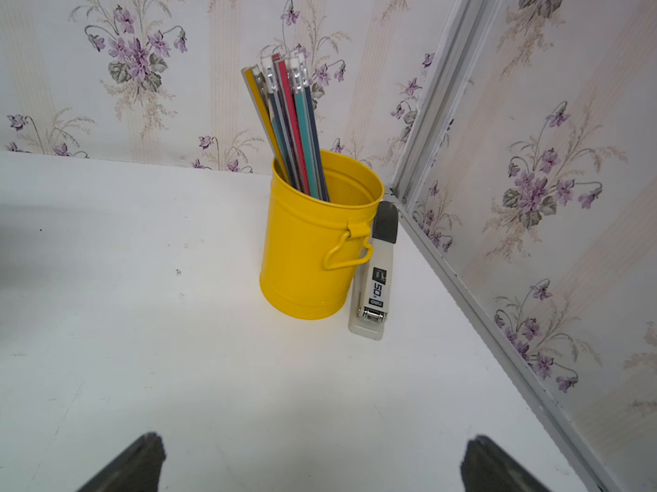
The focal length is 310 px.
Q1. For the next grasp on the cream-and-grey stapler at pixel (372, 286), shift left or shift right?
A1. right

Q2. does the yellow metal bucket at pixel (312, 248) fall within 30 cm of gripper tips
A2. yep

Q3. Compute the depth of the cream-and-grey stapler at pixel (372, 286) in camera coordinates. Use cm. Number only.
A3. 29.4

